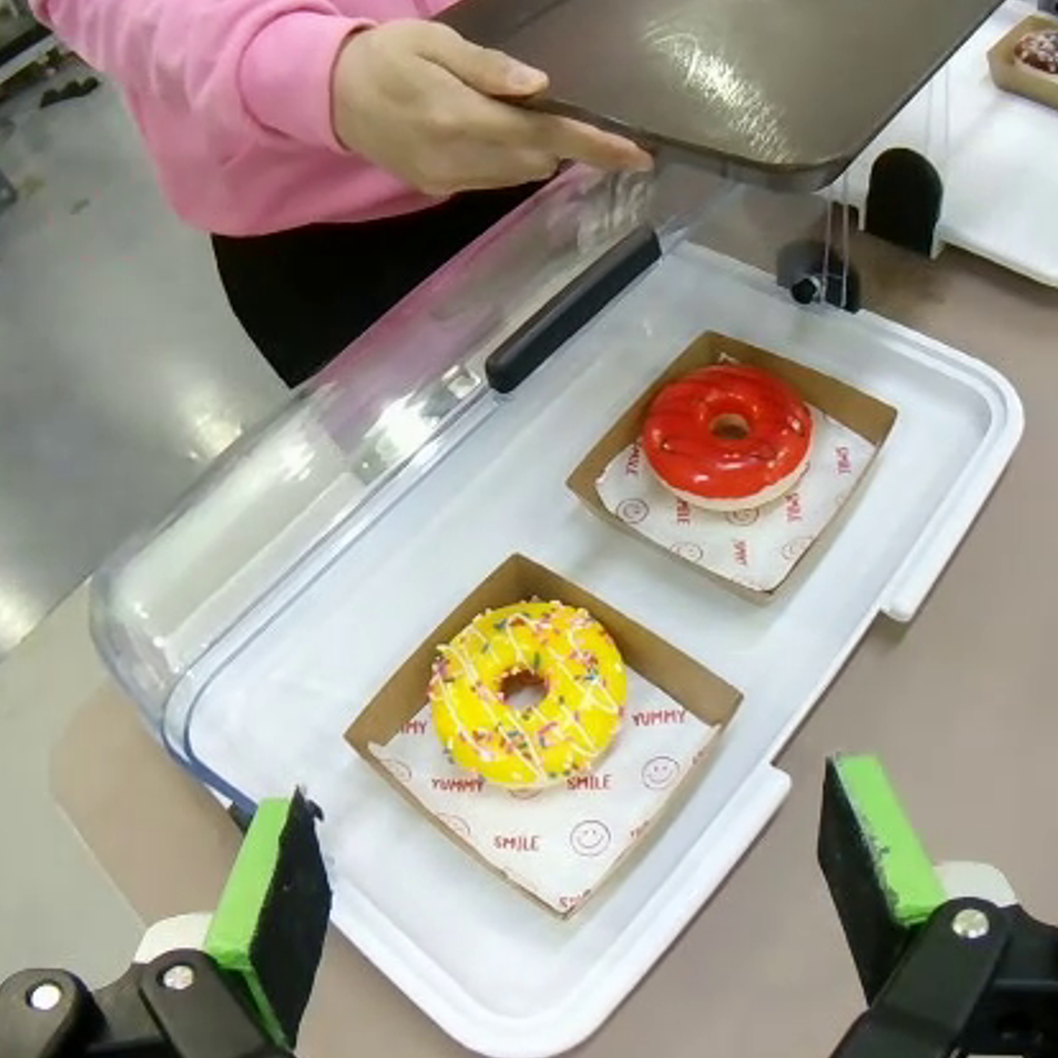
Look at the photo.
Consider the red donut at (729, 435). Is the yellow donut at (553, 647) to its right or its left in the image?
left
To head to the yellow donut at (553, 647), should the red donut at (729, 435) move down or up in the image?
down
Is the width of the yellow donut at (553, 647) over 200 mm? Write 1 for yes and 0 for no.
0
